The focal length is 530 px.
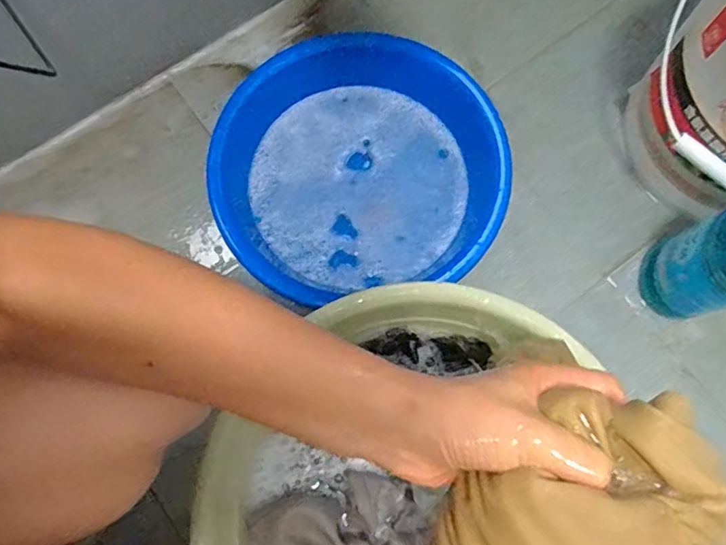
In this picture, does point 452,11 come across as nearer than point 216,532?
No

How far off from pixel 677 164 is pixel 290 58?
47.7 centimetres

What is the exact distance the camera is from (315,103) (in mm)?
685

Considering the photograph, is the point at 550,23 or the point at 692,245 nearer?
the point at 692,245

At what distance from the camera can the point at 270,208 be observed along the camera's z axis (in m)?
0.664

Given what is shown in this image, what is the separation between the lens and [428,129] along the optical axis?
68.1 cm

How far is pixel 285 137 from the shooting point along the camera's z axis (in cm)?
68.0

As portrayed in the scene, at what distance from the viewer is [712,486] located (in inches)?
9.57

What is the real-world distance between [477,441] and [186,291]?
0.159m

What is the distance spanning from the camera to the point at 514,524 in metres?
0.237

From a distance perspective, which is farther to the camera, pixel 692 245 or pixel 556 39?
pixel 556 39

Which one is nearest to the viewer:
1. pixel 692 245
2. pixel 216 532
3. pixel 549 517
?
pixel 549 517

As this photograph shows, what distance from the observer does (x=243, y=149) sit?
2.153 ft

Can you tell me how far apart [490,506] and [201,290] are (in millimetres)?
173

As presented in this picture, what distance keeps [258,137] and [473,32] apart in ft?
1.113

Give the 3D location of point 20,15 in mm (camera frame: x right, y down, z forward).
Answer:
(-358, -268, 555)

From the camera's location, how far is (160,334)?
0.261m

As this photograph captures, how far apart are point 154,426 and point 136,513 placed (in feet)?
1.273

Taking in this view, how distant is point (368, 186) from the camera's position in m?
0.672

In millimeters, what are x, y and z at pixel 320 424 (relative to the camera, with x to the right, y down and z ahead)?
(-21, 76, 269)

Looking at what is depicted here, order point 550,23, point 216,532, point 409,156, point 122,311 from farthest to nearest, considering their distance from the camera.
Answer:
1. point 550,23
2. point 409,156
3. point 216,532
4. point 122,311

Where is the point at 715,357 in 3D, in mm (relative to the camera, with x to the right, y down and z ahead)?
(422, 102, 637)

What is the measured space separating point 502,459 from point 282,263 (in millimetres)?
440
